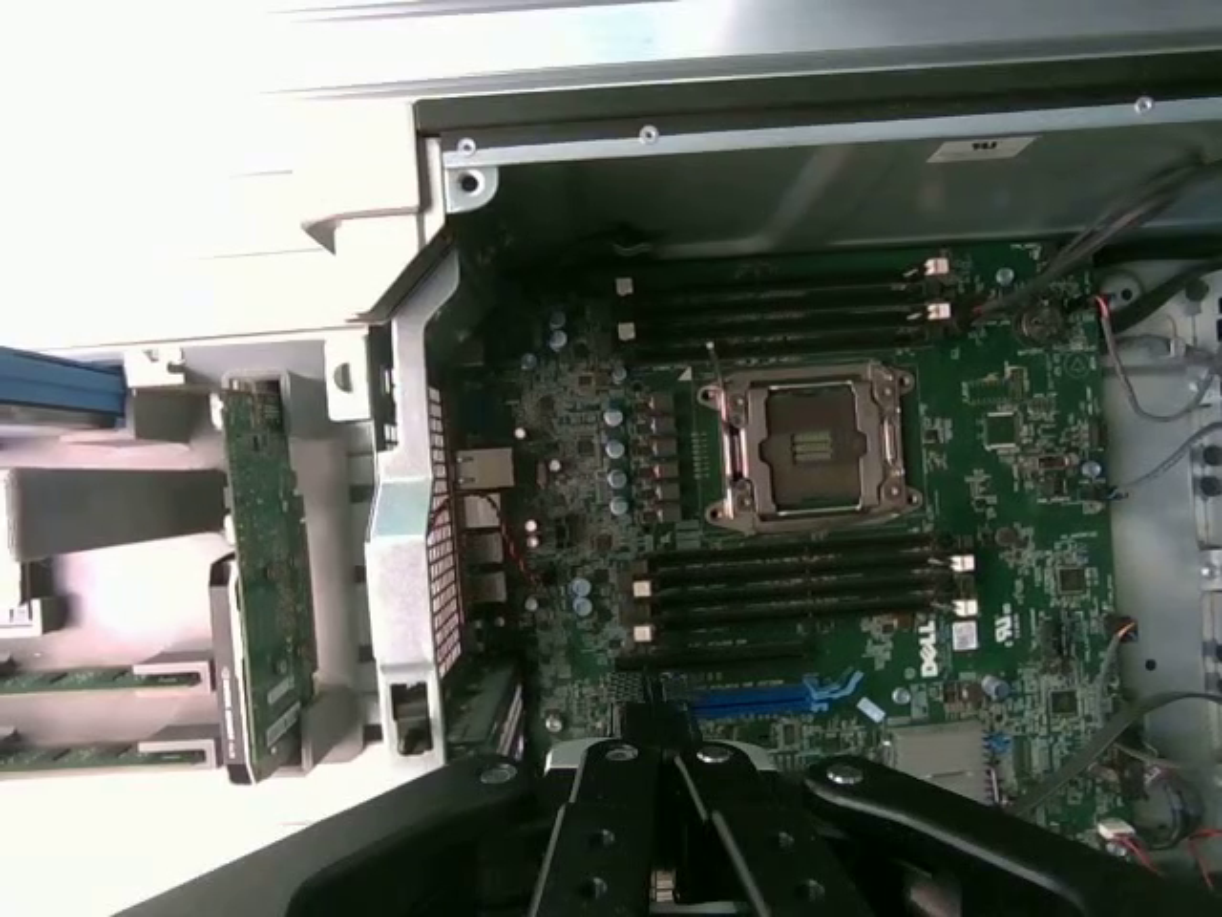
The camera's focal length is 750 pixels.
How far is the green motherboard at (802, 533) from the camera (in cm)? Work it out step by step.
Physical span ≈ 28.1 cm
Edges: (520, 547), (1107, 518)
Span in pixels = √((1107 - 520)² + (547 - 518)²) = 588 px
Distance from the camera = focal length × physical span / span in pixels = 750 × 28.1 / 588 = 35.8 cm
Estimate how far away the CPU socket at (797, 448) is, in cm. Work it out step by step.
Physical span ≈ 8.4 cm
Edges: (722, 454), (899, 442)
Span in pixels = √((899 - 722)² + (454 - 442)²) = 177 px
Distance from the camera = focal length × physical span / span in pixels = 750 × 8.4 / 177 = 35.6 cm
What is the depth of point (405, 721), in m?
0.20
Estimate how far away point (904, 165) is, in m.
0.26
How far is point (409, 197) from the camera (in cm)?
20.3
